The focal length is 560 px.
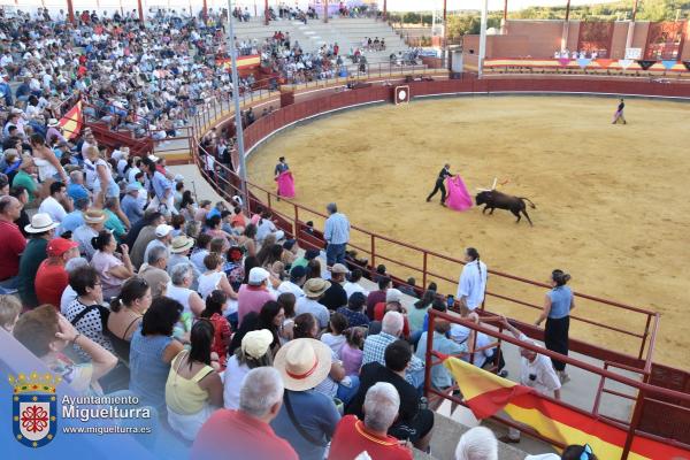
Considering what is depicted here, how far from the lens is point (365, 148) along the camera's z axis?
72.2 feet

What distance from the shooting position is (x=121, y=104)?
60.0 ft

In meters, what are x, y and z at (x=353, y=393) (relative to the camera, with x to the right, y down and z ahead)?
(0.06, 1.21, 4.16)

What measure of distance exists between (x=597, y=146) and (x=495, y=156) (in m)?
4.51

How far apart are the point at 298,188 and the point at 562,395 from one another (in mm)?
11876

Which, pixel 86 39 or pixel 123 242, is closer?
pixel 123 242

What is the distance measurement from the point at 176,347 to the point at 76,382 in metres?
0.68

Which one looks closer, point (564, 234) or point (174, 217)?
point (174, 217)

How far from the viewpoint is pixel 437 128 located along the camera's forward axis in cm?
2577

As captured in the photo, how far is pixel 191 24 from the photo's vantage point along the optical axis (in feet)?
121

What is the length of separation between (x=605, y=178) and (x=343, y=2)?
46864mm

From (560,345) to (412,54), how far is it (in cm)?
3783

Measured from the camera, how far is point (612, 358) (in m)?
7.73

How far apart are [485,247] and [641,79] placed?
31.7m

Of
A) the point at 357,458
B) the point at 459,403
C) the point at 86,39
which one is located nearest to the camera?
the point at 357,458

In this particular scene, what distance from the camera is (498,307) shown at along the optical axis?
33.3 ft

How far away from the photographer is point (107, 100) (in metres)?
18.0

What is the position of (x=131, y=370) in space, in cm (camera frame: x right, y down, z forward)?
(-133, 88, 352)

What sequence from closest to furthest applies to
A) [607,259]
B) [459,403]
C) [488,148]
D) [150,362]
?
[150,362] < [459,403] < [607,259] < [488,148]

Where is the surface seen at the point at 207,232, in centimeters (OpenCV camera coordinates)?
(-181, 4, 744)

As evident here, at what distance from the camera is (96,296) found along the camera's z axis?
4172 mm

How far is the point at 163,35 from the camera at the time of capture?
108ft

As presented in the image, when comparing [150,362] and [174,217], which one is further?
[174,217]
